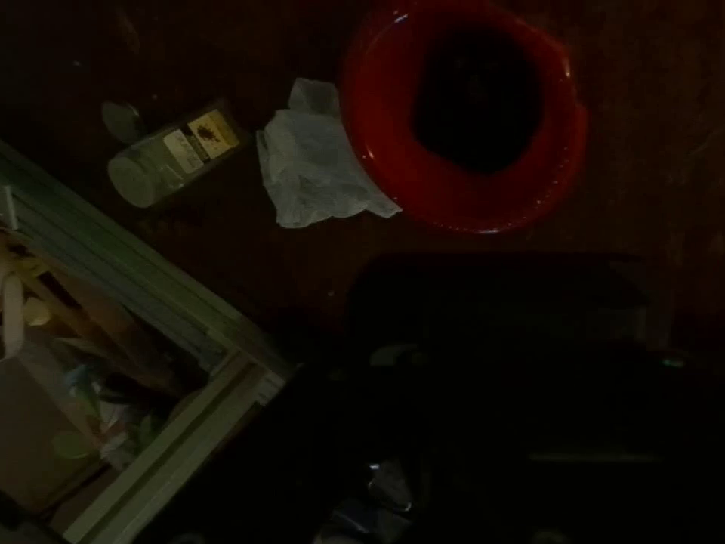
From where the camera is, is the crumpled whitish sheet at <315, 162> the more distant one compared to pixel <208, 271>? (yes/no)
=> no
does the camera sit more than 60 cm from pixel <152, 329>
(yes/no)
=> yes
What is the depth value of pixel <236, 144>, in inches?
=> Depth: 18 in.
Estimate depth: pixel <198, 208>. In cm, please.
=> Close to 57 cm.
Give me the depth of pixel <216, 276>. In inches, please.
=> I'd estimate 25 in.
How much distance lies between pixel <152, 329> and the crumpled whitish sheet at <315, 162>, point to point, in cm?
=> Somewhere around 47 cm.
